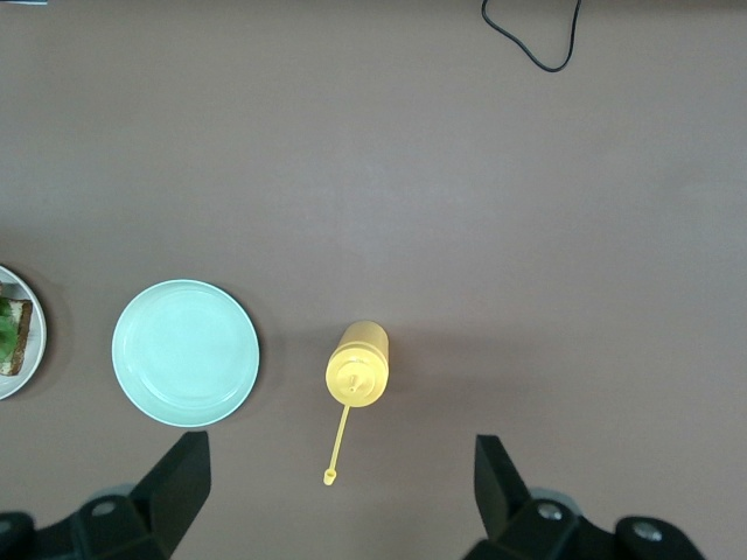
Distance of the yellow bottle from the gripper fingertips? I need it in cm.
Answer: 28.0 centimeters
